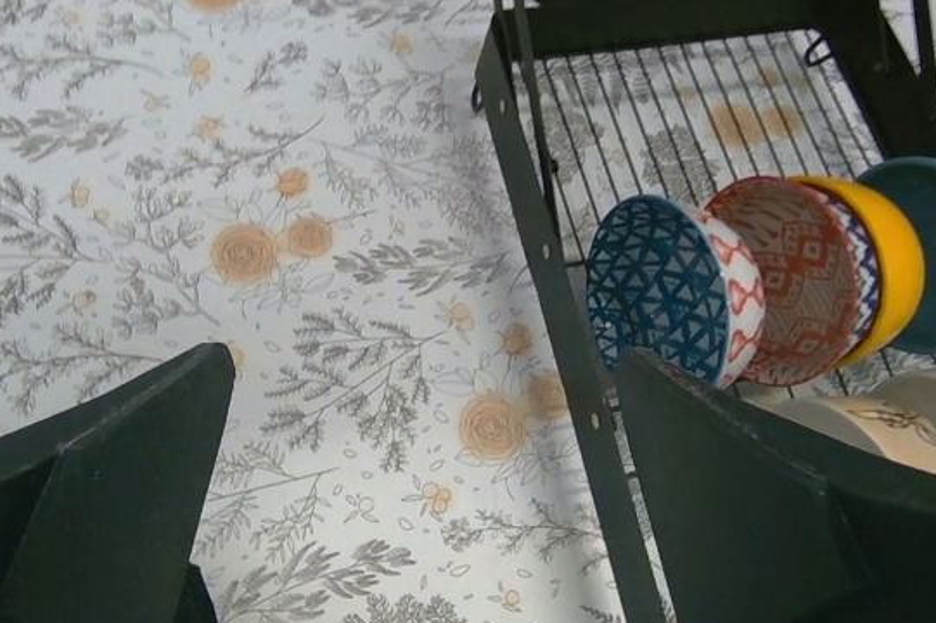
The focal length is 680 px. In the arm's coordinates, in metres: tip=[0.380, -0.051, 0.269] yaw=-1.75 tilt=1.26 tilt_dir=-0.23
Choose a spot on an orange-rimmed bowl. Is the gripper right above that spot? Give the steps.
Orange-rimmed bowl: at (895, 237)
Where the gripper would land: (360, 474)
Gap right in the image ≈ 0.260 m
Gap up in the image ≈ 0.110 m
Image right, in the arm's axes = (cos(yaw), sin(yaw)) = (cos(-1.75), sin(-1.75)) = (-0.178, -0.984)
Image up, in the arm's axes = (-sin(yaw), cos(yaw)) = (0.984, -0.178)
Move = gap right × image right + gap up × image up = 0.260 × (-0.178, -0.984) + 0.110 × (0.984, -0.178) = (0.062, -0.275) m
Goal = tip + move = (0.380, -0.051) + (0.062, -0.275) = (0.442, -0.326) m
Length of the move = √(0.062² + (-0.275)²) = 0.282 m
Lined up (within 0.02 m)? 0.282 ≥ 0.02, so no
